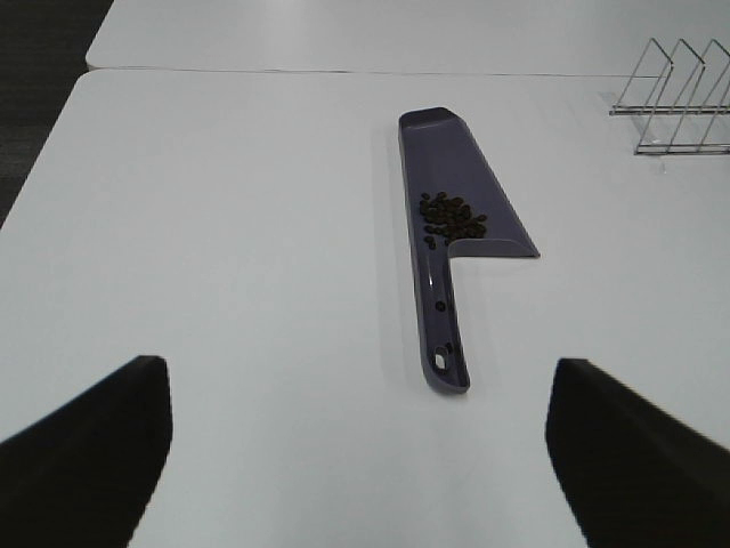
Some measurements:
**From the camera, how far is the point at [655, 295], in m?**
0.475 meters.

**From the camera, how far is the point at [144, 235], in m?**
0.487 meters.

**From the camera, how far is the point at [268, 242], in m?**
0.490 meters.

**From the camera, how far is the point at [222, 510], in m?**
0.344 meters.

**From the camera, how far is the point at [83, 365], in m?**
0.402 meters.

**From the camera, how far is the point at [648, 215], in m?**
0.540 meters.

